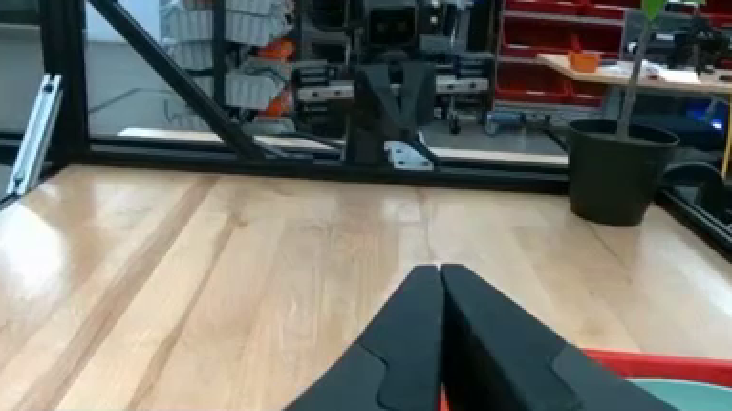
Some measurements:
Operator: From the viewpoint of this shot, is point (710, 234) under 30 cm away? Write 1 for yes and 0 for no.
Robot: 0
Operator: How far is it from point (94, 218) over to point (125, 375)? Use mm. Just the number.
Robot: 266
